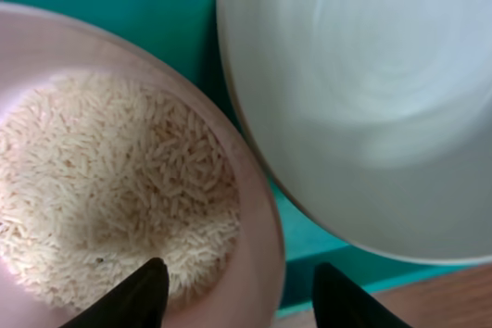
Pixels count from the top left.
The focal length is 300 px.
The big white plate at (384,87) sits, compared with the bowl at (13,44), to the right in the photo.
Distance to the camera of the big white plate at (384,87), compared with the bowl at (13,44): farther.
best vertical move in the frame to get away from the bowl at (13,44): down
